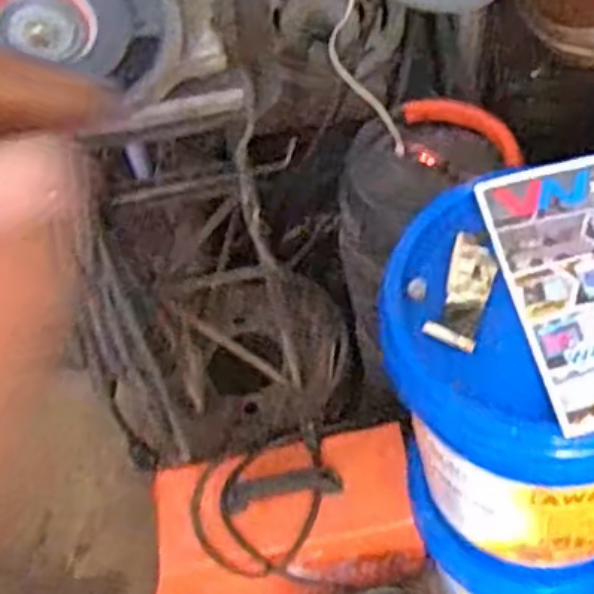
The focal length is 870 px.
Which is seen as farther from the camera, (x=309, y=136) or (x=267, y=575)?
(x=309, y=136)

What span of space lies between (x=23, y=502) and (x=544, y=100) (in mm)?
1185

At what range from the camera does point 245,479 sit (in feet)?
4.414

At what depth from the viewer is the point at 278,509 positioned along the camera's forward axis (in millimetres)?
1308

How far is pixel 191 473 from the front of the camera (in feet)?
4.533

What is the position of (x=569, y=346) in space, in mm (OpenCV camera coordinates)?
(238, 42, 755)

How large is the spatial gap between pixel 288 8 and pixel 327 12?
2.36 inches

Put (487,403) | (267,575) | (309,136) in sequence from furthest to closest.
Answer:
1. (309,136)
2. (267,575)
3. (487,403)

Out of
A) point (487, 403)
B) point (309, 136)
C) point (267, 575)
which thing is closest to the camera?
point (487, 403)

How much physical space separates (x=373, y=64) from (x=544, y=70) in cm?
35.5

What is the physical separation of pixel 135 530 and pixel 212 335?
36.9 centimetres

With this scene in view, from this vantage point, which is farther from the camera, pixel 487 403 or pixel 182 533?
pixel 182 533

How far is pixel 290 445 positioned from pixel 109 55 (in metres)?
0.746

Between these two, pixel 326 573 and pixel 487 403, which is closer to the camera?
pixel 487 403

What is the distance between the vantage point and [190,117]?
3.073 feet

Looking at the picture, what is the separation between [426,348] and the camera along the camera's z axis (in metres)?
0.812

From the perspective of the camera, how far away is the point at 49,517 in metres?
1.733

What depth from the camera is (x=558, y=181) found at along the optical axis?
865 millimetres

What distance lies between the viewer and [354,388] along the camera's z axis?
158.4cm

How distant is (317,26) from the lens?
1311 mm

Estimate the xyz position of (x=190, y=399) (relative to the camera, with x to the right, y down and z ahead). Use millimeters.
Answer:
(-187, 177, 1619)

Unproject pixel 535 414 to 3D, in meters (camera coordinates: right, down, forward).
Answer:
(0.207, 0.099, 0.757)

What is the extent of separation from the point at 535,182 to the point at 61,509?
1.225 meters
